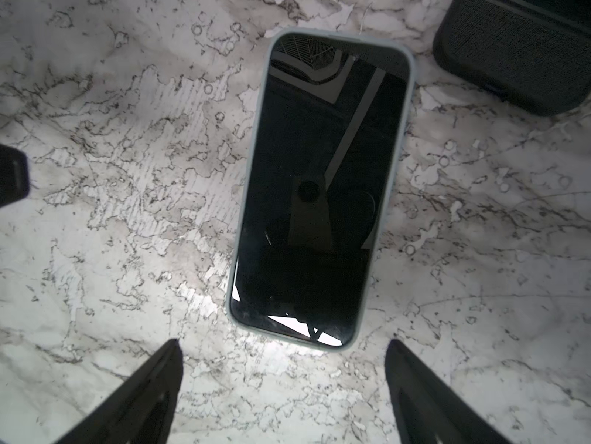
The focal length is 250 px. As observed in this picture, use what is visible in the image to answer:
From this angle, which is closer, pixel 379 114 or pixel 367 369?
pixel 379 114

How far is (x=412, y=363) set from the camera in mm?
81

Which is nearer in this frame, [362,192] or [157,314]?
[362,192]

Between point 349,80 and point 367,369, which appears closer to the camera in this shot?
point 349,80

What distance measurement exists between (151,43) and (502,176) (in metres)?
0.205

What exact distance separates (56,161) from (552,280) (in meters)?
0.289

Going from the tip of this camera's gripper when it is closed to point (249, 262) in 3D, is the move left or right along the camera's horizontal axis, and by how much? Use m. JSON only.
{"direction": "left", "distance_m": 0.020}

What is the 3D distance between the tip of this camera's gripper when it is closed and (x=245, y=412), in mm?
87

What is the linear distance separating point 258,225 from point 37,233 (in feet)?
0.472

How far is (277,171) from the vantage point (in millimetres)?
131

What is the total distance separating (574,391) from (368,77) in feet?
0.624

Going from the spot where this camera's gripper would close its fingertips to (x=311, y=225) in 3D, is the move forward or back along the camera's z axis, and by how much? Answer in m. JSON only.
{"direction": "forward", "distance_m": 0.037}

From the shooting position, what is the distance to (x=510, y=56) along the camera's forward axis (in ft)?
0.394

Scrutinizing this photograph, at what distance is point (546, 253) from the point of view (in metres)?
0.136

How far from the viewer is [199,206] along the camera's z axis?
5.64 inches

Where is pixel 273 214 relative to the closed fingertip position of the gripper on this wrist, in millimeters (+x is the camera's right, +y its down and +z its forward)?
(-7, -51, 38)

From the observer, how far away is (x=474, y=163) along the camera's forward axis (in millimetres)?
134

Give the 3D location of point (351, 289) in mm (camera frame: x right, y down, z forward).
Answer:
(29, 34, 135)

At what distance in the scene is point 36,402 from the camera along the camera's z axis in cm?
16.0

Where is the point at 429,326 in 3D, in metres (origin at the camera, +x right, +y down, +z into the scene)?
(0.074, 0.054, 0.143)

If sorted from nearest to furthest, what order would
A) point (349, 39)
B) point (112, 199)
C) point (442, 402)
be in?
point (442, 402), point (349, 39), point (112, 199)

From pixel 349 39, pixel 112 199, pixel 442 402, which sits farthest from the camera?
pixel 112 199

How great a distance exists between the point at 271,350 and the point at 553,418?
15.7cm

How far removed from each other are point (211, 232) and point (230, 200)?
0.021 meters

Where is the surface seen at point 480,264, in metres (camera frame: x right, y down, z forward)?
(0.099, 0.021, 0.138)

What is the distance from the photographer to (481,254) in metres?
0.138

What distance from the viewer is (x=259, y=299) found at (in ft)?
0.450
